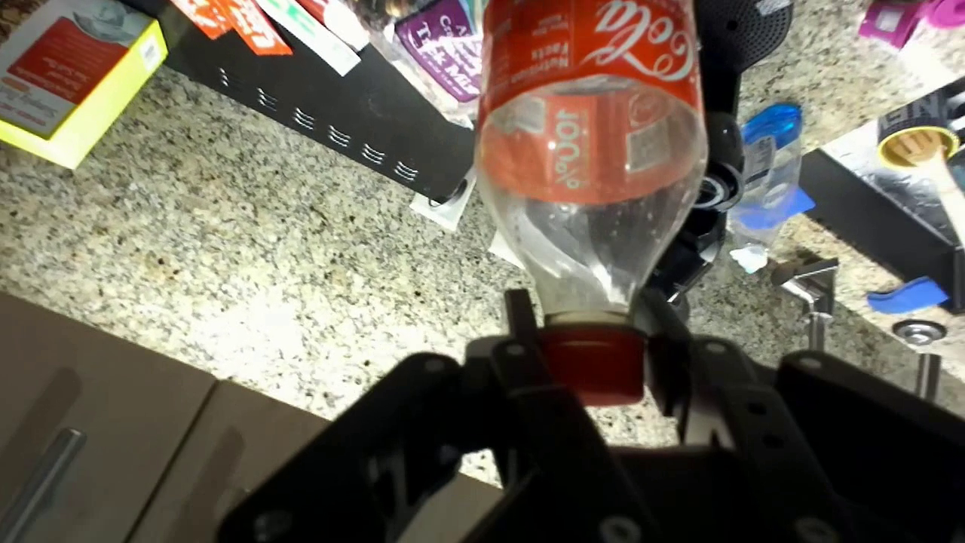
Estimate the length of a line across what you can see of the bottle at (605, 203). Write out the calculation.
Physical span ~ 6.0 cm
Endpoints: (485, 203), (693, 203)
Span in the image = 693 - 485 = 208 px
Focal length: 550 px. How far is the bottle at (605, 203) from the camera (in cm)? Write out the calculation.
Distance from the camera = focal length * physical span / span in the image = 550 * 6.0 / 208 = 15.9 cm
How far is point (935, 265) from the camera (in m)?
0.96
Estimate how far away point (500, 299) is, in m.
0.78
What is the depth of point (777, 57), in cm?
68.3
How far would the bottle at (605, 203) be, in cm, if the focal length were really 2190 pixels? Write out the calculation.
Distance from the camera = focal length * physical span / span in the image = 2190 * 6.0 / 208 = 63.2 cm
